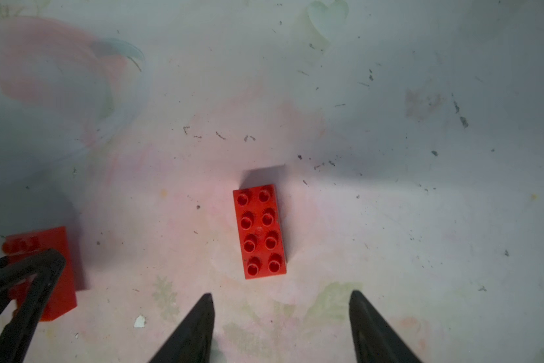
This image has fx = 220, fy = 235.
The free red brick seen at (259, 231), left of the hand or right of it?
left
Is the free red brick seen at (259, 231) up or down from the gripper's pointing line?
down
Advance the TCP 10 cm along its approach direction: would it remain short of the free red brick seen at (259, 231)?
no
